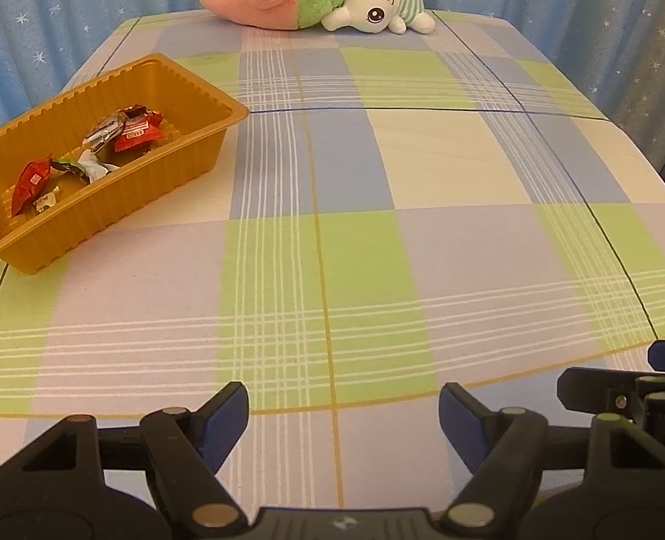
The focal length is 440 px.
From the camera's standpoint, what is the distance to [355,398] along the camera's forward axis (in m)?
0.280

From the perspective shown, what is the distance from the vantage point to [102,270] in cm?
33.5

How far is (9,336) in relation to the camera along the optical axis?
0.289 meters

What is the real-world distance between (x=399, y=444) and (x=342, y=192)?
0.233 m

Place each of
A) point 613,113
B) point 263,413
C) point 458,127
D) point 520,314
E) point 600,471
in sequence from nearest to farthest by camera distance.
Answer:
1. point 600,471
2. point 263,413
3. point 520,314
4. point 458,127
5. point 613,113

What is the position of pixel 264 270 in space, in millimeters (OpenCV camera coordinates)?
(-54, 0, 342)

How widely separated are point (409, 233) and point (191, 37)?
535 millimetres

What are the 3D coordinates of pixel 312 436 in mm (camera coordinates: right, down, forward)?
(-13, 105, 263)

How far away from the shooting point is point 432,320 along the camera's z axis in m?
0.319

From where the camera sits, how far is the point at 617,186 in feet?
1.440

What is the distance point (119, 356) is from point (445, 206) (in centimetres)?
30.7

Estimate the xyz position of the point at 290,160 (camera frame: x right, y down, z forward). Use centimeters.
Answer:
(-4.2, -10.9, 42.7)

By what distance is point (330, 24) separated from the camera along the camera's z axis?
2.035 feet

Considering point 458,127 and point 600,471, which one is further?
point 458,127

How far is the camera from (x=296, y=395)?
0.279 m

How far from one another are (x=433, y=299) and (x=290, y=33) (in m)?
0.527

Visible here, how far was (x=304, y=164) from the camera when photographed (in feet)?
1.395

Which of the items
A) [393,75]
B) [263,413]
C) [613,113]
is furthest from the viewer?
[613,113]

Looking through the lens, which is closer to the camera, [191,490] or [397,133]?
[191,490]

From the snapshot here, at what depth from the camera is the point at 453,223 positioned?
0.383 m

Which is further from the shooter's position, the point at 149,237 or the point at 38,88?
the point at 38,88

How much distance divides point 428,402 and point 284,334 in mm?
111

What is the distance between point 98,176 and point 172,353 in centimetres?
19.8
